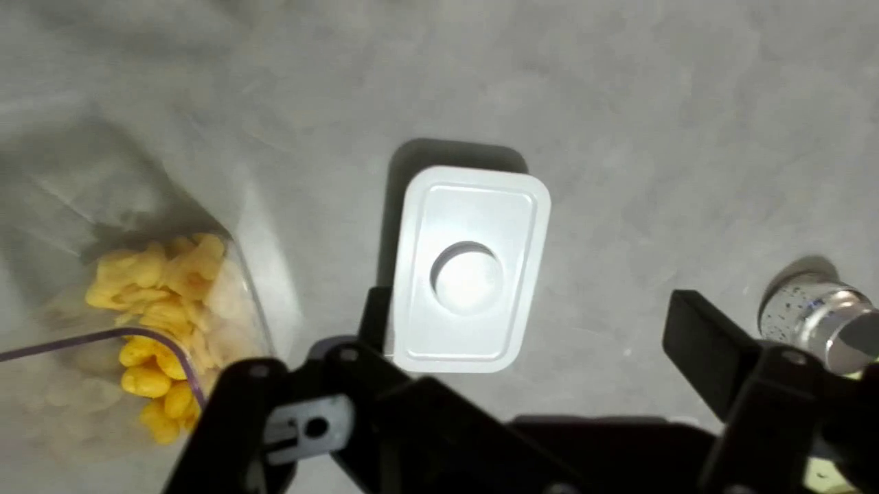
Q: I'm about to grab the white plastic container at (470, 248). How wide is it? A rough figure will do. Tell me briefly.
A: The white plastic container at (470, 248) is roughly 11 cm across.
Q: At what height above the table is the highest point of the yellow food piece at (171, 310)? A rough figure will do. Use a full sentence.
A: Measured up from the table, the highest point of the yellow food piece at (171, 310) is at 6 cm.
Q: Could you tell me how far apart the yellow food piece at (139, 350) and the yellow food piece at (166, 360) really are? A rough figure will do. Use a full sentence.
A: The yellow food piece at (139, 350) and the yellow food piece at (166, 360) are 2 cm apart.
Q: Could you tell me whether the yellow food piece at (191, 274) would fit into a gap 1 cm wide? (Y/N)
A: N
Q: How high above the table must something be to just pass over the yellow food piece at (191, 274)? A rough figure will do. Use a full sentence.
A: Measured up from the table, the highest point of the yellow food piece at (191, 274) is at 6 cm.
